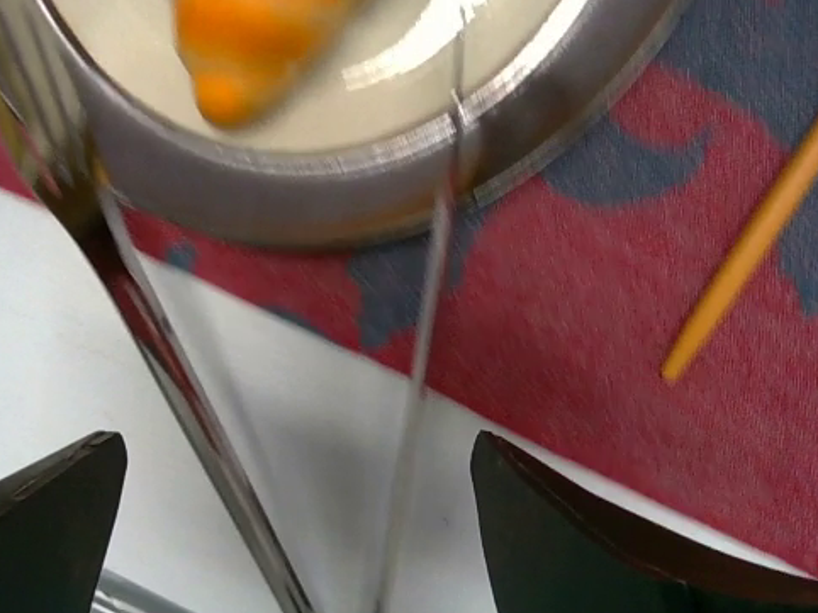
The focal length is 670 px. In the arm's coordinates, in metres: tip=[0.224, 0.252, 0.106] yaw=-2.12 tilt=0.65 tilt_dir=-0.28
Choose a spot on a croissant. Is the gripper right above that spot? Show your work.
Croissant: pixel (258, 19)
Where the gripper would land: (357, 357)
Gap right in the picture: about -0.019 m
Gap up in the picture: about 0.098 m
Picture right, in the arm's axes = (cos(yaw), sin(yaw)) = (cos(-2.12), sin(-2.12)) = (-0.522, -0.853)
Picture up, in the arm's axes = (-sin(yaw), cos(yaw)) = (0.853, -0.522)
Move = gap right * picture right + gap up * picture up = -0.019 * (-0.522, -0.853) + 0.098 * (0.853, -0.522) = (0.094, -0.035) m
New position = tip + move = (0.224, 0.252) + (0.094, -0.035) = (0.318, 0.217) m
Distance to move = sqrt(0.094^2 + (-0.035)^2) = 0.100 m
Lined up (within 0.02 m)? 0.100 >= 0.02, so no
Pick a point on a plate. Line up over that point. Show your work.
Plate: pixel (341, 167)
Where the gripper would land: (357, 357)
Gap right in the picture: about -0.001 m
Gap up in the picture: about 0.064 m
Picture right, in the arm's axes = (cos(yaw), sin(yaw)) = (cos(-2.12), sin(-2.12)) = (-0.522, -0.853)
Picture up, in the arm's axes = (-sin(yaw), cos(yaw)) = (0.853, -0.522)
Move = gap right * picture right + gap up * picture up = -0.001 * (-0.522, -0.853) + 0.064 * (0.853, -0.522) = (0.055, -0.033) m
New position = tip + move = (0.224, 0.252) + (0.055, -0.033) = (0.279, 0.219) m
Distance to move = sqrt(0.055^2 + (-0.033)^2) = 0.064 m
Lined up already (within 0.02 m)? 0.064 >= 0.02, so no
